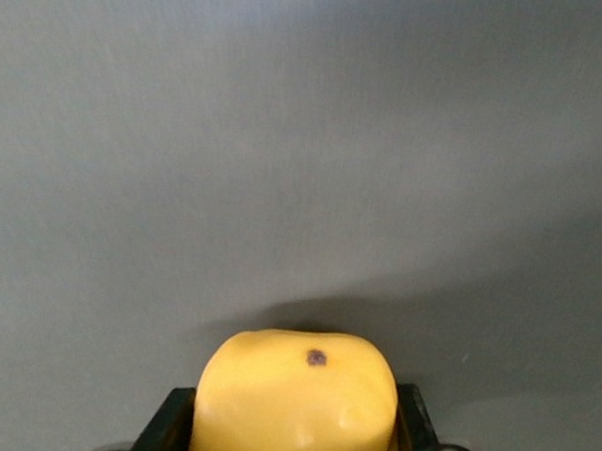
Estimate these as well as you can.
How far do you reckon the yellow-tan potato seen at <291, 445> is from point <52, 17>? Report lengths in mm. Roughly is fine. Reply in plain English. -> Somewhere around 125 mm.
So how far away from us is point <52, 17> in this picture? Report lengths in mm. Roughly is fine. Reply in plain English. -> 137 mm from the camera.
Tell me the distance from the camera to the yellow-tan potato seen at <291, 445>. Report lengths in mm. Roughly is fine. Reply in plain English. -> The camera is 124 mm from the yellow-tan potato seen at <291, 445>.
How far does point <527, 164> lie from the point of view of this shot? Report lengths in mm. Roughly is fine. Reply in plain English. -> Approximately 130 mm.
60 mm: is point <500, 144> farther than that from the camera? -> Yes
From the camera, how far is point <491, 296>? Report lengths in mm. Roughly is fine. Reply in plain English. -> 148 mm from the camera.
